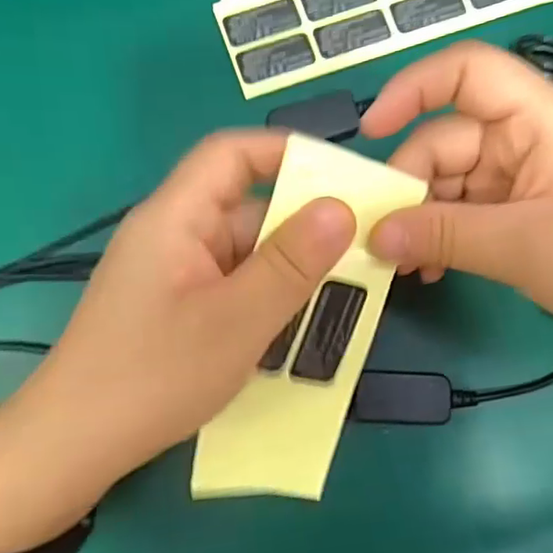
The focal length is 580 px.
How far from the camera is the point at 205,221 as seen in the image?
0.171 metres

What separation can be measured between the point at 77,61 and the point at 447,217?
0.718m

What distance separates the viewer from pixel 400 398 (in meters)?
0.258

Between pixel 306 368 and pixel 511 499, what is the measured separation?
0.451 feet

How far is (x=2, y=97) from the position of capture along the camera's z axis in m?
0.699

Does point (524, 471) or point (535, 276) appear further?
point (524, 471)

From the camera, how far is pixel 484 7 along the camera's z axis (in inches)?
10.97

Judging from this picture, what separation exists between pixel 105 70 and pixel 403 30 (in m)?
0.613

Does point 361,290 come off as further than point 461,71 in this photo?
Yes

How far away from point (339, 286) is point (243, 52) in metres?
0.147

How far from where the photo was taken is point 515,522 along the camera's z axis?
10.46 inches

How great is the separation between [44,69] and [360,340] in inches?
27.11

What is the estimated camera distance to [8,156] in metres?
0.710

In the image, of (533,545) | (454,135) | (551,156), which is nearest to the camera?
(551,156)

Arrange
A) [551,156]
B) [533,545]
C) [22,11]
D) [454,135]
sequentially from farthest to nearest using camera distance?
[22,11], [533,545], [454,135], [551,156]

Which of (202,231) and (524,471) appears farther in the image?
(524,471)

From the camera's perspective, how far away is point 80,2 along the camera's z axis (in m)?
0.741

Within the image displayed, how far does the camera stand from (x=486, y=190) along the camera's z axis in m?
0.196

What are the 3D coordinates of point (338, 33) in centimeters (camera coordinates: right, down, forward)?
(3.1, -12.2, 27.8)

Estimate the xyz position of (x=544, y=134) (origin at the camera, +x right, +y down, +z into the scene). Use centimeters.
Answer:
(7.9, -4.2, 16.4)

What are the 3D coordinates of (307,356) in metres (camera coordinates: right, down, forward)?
(0.011, 0.027, 0.199)

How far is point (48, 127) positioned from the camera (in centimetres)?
75.0

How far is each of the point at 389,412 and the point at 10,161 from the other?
625 millimetres
